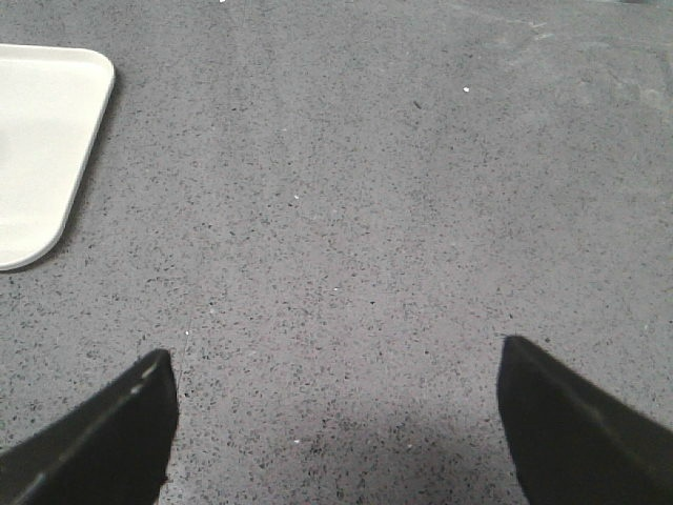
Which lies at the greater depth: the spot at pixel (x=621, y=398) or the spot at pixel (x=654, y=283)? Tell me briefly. The spot at pixel (x=654, y=283), by depth.
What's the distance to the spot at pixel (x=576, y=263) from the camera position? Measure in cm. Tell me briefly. Around 38.1 cm.
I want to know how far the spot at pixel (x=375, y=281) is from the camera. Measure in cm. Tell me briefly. Approximately 35.9 cm.
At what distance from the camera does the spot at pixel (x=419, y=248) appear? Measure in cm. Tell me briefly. Somewhere near 37.8 cm.
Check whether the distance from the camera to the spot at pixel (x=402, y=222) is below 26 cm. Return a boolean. False
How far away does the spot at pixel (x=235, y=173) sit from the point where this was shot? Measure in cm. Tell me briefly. About 40.5 cm.
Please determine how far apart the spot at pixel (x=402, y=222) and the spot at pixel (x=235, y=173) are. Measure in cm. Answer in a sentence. My estimate is 13.5 cm.
